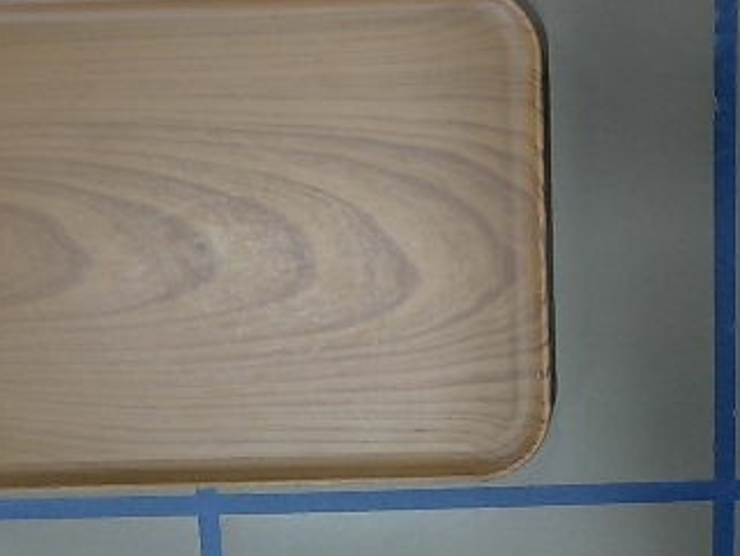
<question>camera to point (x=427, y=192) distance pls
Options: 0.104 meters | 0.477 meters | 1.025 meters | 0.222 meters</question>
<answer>0.477 meters</answer>
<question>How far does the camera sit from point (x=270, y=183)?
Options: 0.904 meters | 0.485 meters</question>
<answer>0.485 meters</answer>
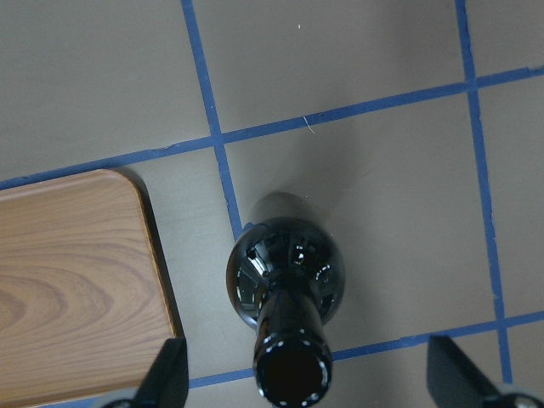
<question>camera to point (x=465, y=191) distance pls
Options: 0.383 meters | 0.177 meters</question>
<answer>0.383 meters</answer>
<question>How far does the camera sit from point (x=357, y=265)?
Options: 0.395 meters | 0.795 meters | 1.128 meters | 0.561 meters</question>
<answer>0.395 meters</answer>
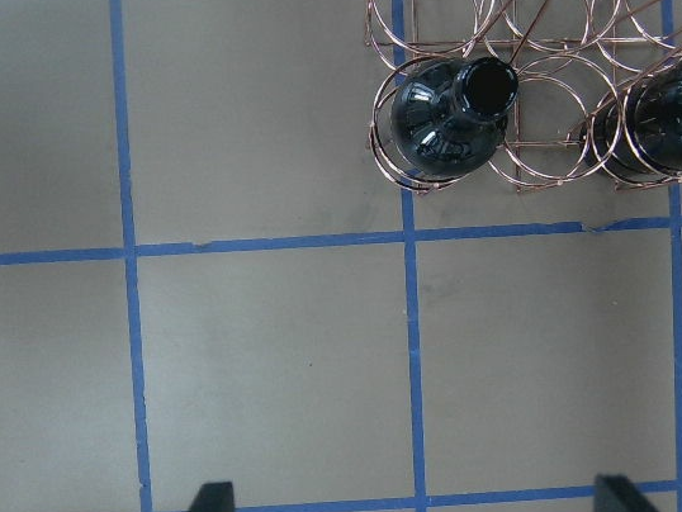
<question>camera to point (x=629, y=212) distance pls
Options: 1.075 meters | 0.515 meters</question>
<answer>0.515 meters</answer>
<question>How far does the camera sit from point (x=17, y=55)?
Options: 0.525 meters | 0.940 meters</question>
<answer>0.525 meters</answer>
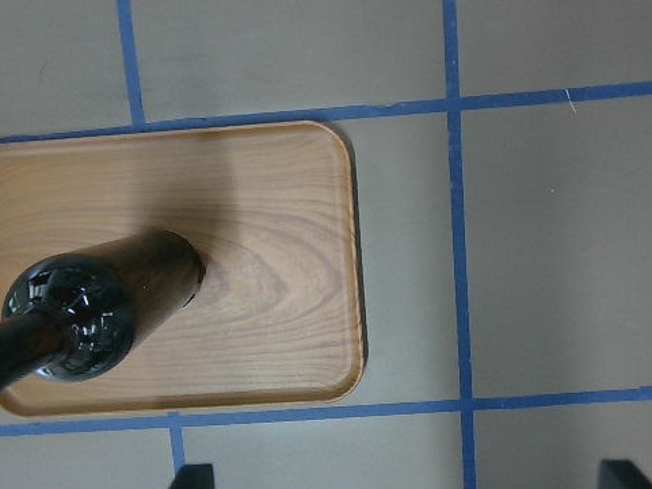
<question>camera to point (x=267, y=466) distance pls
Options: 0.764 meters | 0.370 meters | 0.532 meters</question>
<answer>0.532 meters</answer>
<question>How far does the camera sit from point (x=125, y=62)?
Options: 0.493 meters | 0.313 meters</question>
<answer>0.493 meters</answer>
